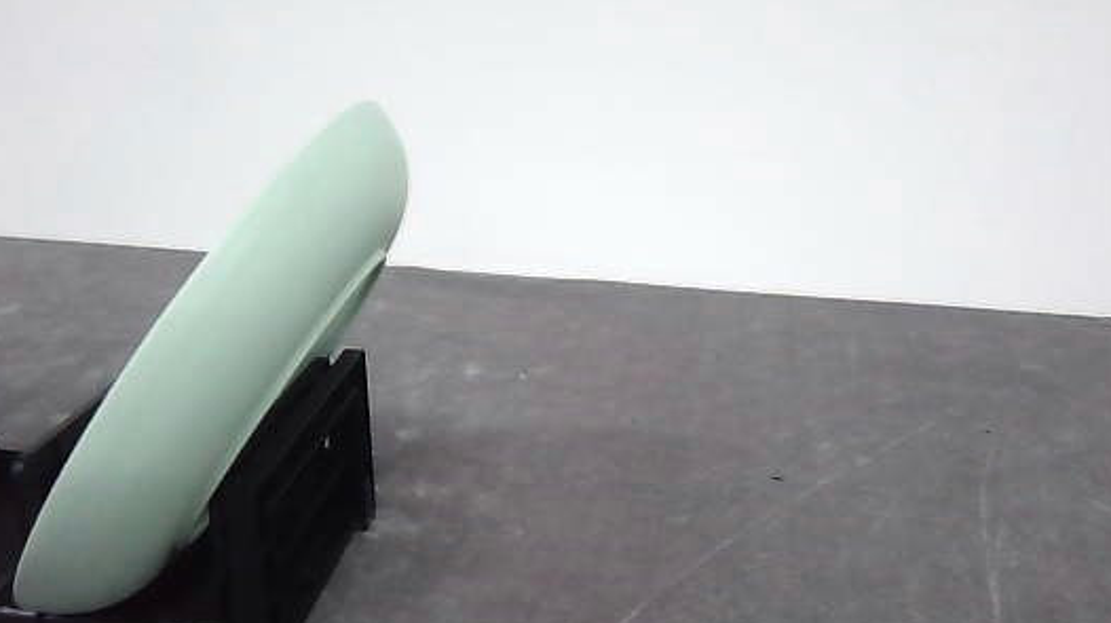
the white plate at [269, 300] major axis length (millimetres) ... 174
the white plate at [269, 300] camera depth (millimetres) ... 243
